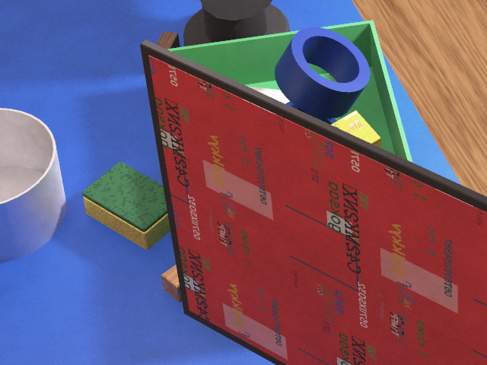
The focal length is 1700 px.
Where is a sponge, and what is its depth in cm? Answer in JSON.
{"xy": [128, 204], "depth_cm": 197.8}
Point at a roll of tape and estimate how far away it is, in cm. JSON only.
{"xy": [331, 60], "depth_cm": 208.2}
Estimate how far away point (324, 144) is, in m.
1.41
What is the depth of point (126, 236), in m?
1.99
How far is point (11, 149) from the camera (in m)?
2.07
